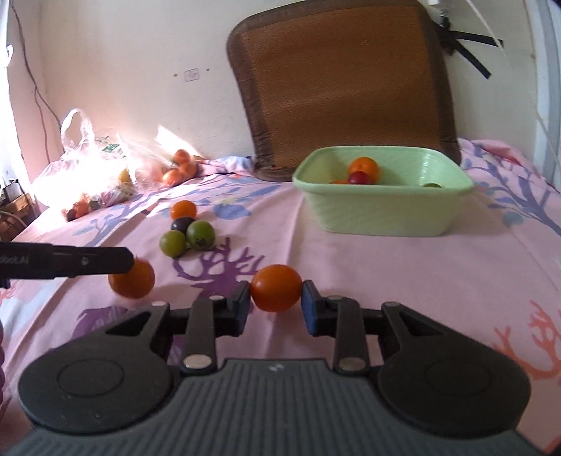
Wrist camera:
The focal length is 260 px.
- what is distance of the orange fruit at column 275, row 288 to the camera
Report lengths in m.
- 0.137 meters
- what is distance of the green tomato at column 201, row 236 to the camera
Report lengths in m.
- 0.243 meters
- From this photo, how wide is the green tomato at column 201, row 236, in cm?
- 2.8 centimeters
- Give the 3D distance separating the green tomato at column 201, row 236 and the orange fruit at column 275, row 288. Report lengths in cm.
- 12.9 centimeters
